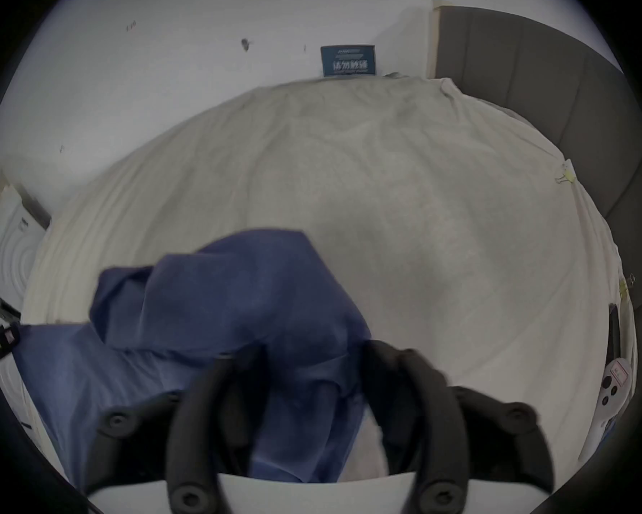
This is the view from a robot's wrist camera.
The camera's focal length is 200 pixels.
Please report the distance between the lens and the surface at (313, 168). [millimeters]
197
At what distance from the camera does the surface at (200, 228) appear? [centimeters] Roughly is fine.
18
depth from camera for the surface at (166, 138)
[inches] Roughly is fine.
15
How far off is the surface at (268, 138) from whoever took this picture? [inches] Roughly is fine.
10
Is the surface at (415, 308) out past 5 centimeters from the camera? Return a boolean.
True
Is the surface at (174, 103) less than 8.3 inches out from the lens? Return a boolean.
False
